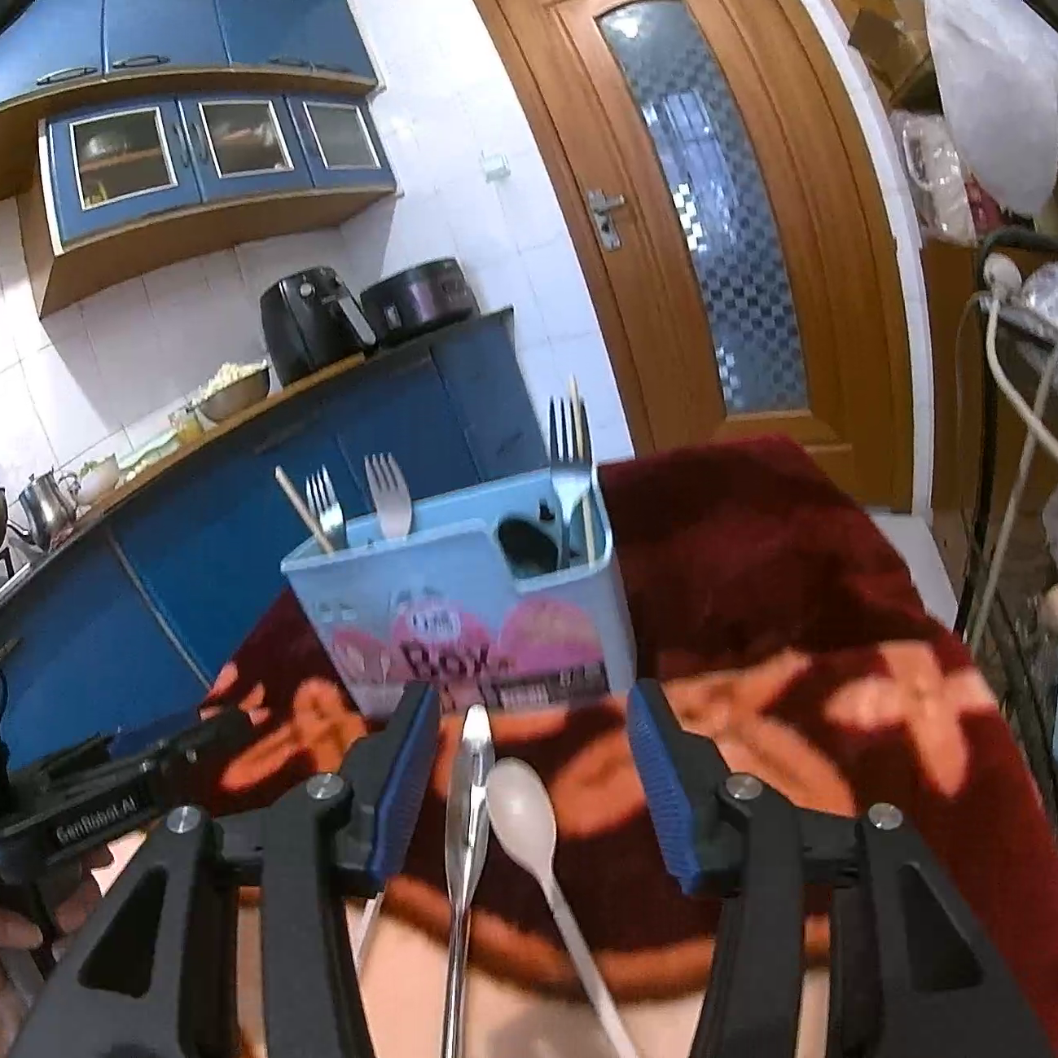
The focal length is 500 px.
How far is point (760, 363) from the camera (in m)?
1.182
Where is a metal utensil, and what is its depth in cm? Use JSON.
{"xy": [467, 788], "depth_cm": 22.3}
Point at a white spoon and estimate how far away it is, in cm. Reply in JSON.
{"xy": [521, 810], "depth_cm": 20.3}
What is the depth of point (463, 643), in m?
0.260
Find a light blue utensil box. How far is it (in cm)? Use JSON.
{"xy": [431, 604], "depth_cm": 25.2}
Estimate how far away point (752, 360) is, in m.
1.184
